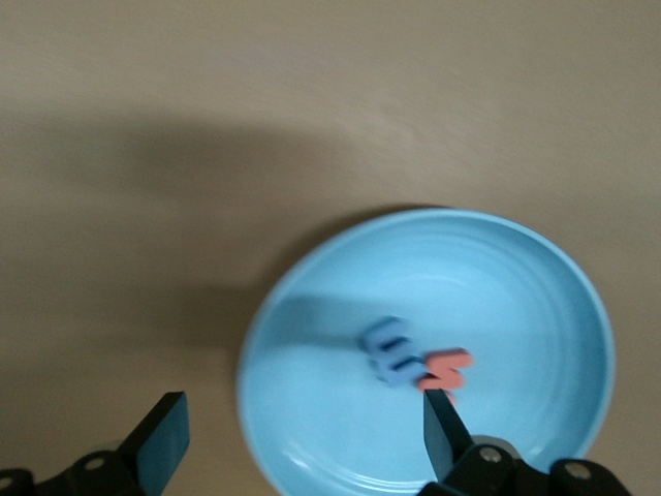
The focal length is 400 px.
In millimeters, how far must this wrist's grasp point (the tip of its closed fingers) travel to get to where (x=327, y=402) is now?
70

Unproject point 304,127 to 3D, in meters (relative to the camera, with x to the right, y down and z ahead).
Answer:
(-0.014, -0.060, 0.197)

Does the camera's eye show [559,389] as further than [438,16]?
Yes

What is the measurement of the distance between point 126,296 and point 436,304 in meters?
0.166

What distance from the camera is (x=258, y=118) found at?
0.194m

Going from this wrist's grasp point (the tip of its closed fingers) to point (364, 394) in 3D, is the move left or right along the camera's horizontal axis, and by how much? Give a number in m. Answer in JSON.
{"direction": "right", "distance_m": 0.029}

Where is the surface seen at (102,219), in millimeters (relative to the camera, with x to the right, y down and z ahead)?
(-117, -15, 201)

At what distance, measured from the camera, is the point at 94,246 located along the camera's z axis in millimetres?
204

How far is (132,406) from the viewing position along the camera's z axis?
0.744ft

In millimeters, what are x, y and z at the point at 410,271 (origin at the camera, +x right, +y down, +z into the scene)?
(41, 11, 212)

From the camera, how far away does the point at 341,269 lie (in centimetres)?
20.5

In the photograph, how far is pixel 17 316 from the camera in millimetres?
210

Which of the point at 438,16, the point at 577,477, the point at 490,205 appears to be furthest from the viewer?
the point at 490,205

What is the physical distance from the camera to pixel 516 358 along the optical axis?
0.227 metres

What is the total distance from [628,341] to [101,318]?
30.1cm

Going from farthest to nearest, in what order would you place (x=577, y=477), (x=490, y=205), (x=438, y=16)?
1. (x=490, y=205)
2. (x=438, y=16)
3. (x=577, y=477)

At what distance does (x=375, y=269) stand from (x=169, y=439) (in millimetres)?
121

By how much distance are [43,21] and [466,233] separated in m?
0.220

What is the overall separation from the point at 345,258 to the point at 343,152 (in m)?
0.053

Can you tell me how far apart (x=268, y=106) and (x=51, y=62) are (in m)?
0.101

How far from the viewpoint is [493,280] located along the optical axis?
0.215 m

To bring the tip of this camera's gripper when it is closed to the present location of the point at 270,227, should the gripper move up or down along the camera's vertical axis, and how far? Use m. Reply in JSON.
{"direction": "up", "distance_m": 0.071}

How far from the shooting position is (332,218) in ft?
0.681

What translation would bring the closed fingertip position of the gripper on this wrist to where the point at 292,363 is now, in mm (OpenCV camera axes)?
(-11, 2, 54)

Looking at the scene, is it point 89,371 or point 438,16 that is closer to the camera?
point 438,16

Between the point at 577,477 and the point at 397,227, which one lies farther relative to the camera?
the point at 397,227

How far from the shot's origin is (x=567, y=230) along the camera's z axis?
21.7cm
